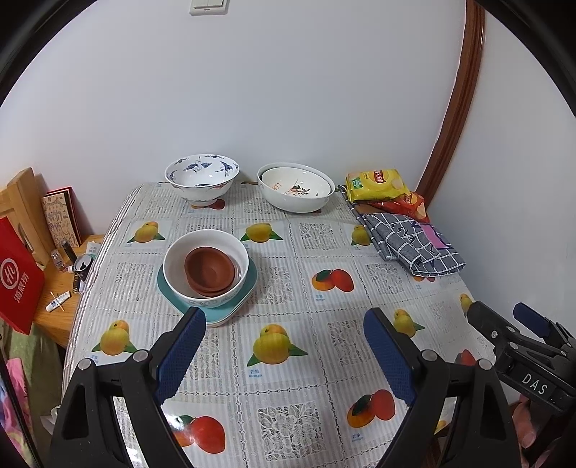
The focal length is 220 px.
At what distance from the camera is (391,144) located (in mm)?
604

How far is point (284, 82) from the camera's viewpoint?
441mm

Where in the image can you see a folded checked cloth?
(414, 241)

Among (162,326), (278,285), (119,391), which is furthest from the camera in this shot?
(278,285)

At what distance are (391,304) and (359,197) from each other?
32.1 centimetres

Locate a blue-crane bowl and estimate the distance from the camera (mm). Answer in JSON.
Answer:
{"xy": [202, 176], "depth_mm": 540}

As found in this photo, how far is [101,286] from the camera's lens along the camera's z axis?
11.65 inches

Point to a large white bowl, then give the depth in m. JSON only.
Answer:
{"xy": [288, 202], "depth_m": 0.476}

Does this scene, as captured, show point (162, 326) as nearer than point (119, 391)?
No

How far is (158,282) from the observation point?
293mm

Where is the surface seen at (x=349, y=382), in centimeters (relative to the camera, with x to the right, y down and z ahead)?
(9.3, 19.0, 27.1)

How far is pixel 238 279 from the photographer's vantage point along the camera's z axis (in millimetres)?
306

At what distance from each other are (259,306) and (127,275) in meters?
0.25

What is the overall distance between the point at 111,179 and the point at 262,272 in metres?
0.56

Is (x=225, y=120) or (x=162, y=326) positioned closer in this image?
(x=162, y=326)

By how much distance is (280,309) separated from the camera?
13.58 inches

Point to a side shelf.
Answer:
[54, 288]

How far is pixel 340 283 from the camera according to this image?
403 mm

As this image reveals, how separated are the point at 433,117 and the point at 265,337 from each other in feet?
2.73

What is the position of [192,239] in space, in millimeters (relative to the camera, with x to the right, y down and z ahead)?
(-141, -17, 318)

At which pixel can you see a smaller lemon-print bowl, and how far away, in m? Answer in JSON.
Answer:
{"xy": [295, 182], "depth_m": 0.604}

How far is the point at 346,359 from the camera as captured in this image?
0.970 ft
